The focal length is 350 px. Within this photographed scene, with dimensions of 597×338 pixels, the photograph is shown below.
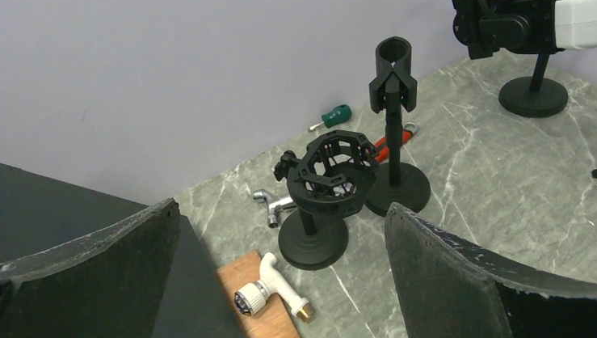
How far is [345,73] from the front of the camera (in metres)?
0.68

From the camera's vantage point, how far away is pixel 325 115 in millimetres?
715

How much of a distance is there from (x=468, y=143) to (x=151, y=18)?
55.3cm

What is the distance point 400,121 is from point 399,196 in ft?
0.47

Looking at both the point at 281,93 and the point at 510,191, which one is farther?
the point at 281,93

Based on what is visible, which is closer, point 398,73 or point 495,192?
point 398,73

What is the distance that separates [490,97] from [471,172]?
20.7 cm

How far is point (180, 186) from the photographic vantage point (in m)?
0.68

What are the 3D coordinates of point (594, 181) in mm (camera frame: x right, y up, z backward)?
(440, -19, -515)

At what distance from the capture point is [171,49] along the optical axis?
1.732ft

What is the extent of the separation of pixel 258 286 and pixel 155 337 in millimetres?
150

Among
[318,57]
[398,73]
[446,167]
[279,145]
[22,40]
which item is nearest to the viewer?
[398,73]

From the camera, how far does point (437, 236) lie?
10.3 cm

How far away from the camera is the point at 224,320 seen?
1.450ft

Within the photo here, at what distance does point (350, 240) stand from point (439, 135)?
272 millimetres

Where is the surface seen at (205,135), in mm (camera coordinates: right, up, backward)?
(-170, 61, -639)

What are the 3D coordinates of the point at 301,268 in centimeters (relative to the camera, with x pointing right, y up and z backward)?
(0.5, -14.8, -51.9)

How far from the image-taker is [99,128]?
1.818 ft

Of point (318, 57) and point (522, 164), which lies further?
point (318, 57)

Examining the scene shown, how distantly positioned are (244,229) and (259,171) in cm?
13.2

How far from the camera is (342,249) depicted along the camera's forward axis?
0.52m

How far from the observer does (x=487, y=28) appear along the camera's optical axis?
0.39m

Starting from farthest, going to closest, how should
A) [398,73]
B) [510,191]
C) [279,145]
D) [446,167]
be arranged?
1. [279,145]
2. [446,167]
3. [510,191]
4. [398,73]
